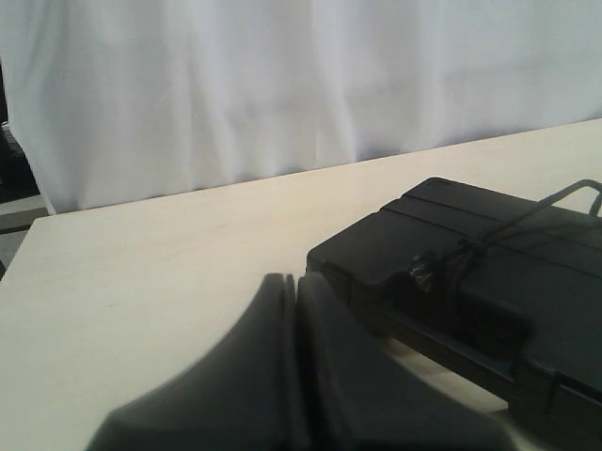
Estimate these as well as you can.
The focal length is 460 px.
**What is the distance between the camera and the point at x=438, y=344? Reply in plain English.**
Approximately 334mm.

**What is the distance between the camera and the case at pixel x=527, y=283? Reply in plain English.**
Approximately 340mm.

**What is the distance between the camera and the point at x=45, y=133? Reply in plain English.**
Approximately 611mm.

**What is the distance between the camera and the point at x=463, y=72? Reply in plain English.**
Approximately 726mm.

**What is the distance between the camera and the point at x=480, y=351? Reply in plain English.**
Approximately 322mm.

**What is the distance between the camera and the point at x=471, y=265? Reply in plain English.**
Approximately 365mm.

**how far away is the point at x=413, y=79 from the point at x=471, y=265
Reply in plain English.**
Approximately 420mm.

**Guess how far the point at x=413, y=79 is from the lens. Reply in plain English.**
Estimated at 709mm.

